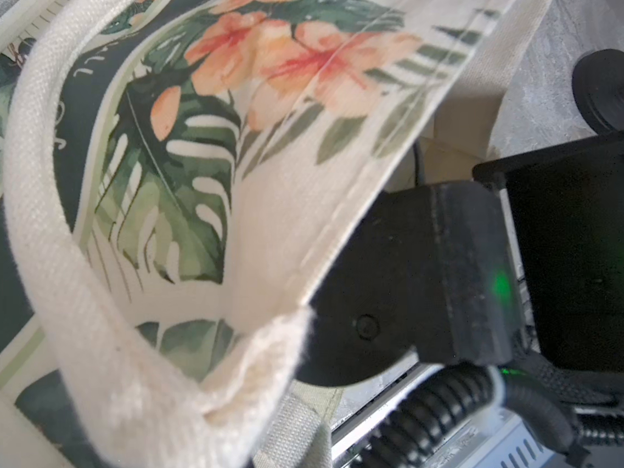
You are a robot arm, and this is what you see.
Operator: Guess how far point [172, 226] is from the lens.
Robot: The camera is 0.116 meters from point [172, 226].
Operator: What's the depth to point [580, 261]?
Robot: Roughly 0.149 meters from the viewpoint.
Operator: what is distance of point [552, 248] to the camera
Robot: Looks like 0.156 meters.
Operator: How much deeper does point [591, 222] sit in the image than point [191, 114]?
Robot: Roughly 0.022 meters farther from the camera.
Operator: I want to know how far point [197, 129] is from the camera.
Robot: 0.121 meters or so.
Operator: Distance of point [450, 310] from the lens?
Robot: Close to 0.094 meters.
